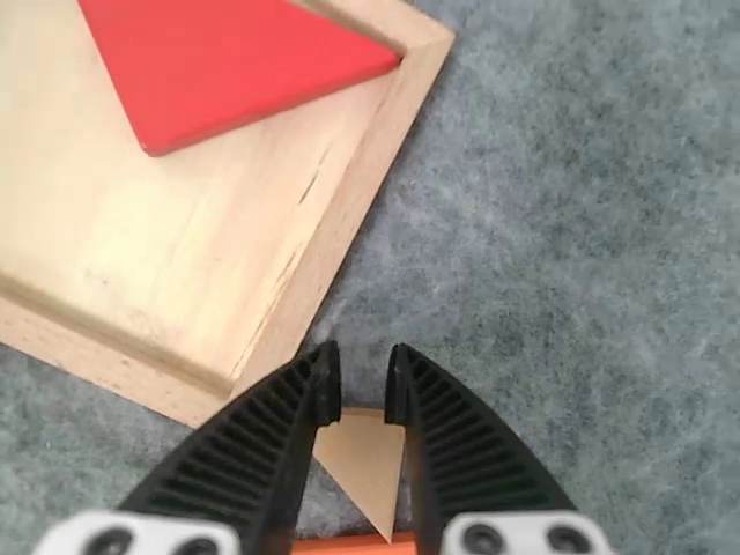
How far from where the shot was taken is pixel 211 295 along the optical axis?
14.0 cm

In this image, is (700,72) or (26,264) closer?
(26,264)

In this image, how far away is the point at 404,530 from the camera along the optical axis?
15.0cm

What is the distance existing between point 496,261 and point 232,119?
0.267 feet

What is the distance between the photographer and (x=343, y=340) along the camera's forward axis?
14.5 centimetres

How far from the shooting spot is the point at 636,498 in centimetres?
15.7

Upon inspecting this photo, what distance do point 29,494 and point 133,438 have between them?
0.098 feet

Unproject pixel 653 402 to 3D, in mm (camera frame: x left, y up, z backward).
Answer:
(-82, -37, -157)

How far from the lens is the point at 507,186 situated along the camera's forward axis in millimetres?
151

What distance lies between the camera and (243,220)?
14.1 centimetres

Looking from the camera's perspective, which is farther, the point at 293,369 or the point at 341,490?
the point at 341,490

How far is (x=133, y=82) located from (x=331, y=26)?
0.168ft

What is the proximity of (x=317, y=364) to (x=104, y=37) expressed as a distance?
0.312 ft

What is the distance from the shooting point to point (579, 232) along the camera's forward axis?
6.06 inches

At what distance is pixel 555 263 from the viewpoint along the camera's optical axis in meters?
0.153

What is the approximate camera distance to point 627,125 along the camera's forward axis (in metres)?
0.156

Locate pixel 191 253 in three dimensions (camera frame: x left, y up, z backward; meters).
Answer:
(0.050, 0.007, -0.139)

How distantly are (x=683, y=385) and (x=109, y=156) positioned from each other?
17.6 centimetres

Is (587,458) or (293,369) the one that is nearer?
(293,369)

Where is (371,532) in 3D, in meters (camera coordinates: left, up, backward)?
(0.003, -0.072, -0.148)

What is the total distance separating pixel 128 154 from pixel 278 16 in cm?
5.3
